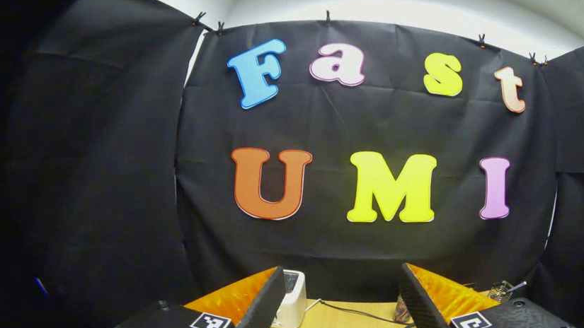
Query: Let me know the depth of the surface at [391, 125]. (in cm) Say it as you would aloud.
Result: Seventy-eight centimetres
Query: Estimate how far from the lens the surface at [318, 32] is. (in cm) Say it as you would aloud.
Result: Eighty-seven centimetres
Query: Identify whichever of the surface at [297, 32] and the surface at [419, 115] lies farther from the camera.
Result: The surface at [297, 32]
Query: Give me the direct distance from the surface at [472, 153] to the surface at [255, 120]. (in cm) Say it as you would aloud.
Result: Eighty-eight centimetres
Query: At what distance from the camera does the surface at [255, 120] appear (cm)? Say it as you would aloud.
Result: Eighty-eight centimetres
